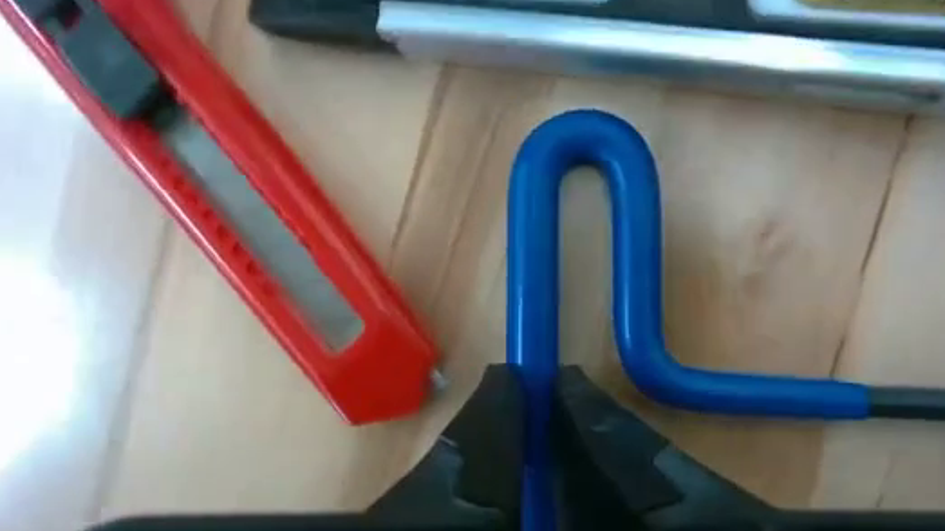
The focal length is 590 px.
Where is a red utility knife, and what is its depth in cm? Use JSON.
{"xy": [85, 6], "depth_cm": 12.0}
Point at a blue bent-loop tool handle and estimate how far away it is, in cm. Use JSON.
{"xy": [582, 138], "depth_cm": 10.0}
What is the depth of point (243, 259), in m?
0.12
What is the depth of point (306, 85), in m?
0.12
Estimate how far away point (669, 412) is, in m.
0.10
